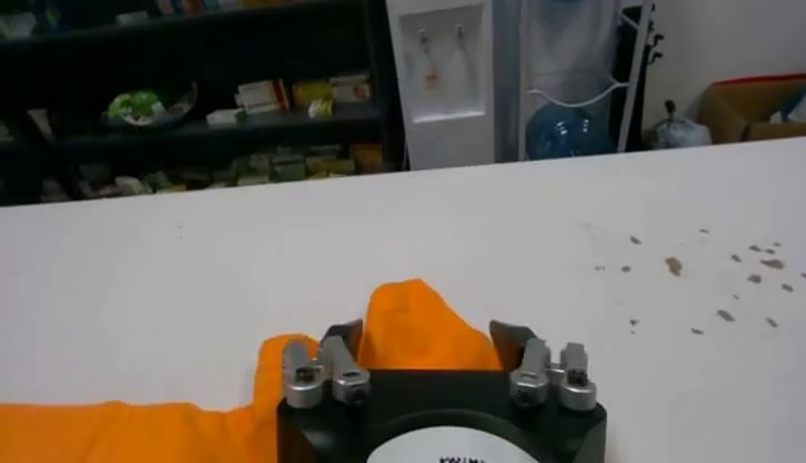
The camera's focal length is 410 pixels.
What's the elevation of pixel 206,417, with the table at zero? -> 0.0 inches
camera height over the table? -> 7.8 inches
